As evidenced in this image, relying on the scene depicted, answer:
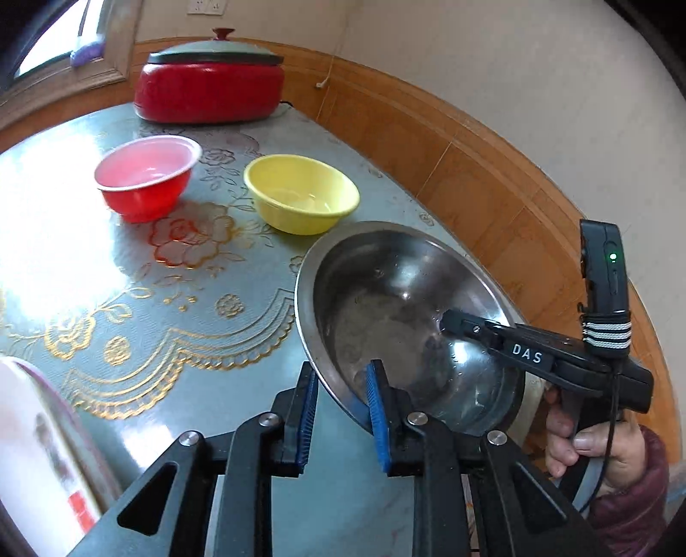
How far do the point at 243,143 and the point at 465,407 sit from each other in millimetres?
438

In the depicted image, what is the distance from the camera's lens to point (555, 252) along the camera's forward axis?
731 millimetres

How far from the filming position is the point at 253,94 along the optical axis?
0.347 meters

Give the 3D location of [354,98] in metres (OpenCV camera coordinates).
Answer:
(0.071, -1.091, 1.132)

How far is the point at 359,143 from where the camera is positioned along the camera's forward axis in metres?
1.242

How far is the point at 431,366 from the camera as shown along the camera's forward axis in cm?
18.3

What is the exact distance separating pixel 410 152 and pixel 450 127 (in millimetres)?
242

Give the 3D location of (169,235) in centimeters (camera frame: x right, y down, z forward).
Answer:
(-15.5, -5.7, 19.5)

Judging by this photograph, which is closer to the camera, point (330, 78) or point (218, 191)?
point (218, 191)

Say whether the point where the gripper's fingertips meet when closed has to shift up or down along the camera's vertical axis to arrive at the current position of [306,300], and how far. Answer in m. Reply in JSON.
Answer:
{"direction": "up", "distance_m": 0.034}

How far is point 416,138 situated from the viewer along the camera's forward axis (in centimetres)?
100.5

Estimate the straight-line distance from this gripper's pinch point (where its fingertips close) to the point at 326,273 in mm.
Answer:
62

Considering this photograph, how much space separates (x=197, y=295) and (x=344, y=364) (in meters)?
0.118

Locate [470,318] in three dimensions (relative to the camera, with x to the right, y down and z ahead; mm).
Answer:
(97, 15, 181)

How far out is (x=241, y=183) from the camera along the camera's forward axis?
0.274 metres

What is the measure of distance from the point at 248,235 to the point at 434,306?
17.6 centimetres

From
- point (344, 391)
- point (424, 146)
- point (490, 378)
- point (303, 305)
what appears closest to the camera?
point (344, 391)

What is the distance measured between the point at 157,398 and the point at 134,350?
0.038 metres

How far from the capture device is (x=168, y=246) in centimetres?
18.9

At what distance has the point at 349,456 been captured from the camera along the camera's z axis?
14.8cm

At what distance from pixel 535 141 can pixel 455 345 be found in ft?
3.224

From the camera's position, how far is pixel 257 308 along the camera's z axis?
18.9cm

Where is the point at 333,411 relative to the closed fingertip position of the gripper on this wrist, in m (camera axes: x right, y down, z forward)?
(-0.005, 0.040, 0.033)

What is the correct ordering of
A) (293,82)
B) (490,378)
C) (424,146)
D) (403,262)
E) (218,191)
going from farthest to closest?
(293,82)
(424,146)
(218,191)
(403,262)
(490,378)

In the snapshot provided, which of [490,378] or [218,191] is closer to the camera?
[490,378]

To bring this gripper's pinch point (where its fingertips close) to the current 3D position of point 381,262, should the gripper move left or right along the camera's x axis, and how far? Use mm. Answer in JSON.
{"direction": "right", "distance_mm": 30}

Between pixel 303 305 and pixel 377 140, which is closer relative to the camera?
pixel 303 305
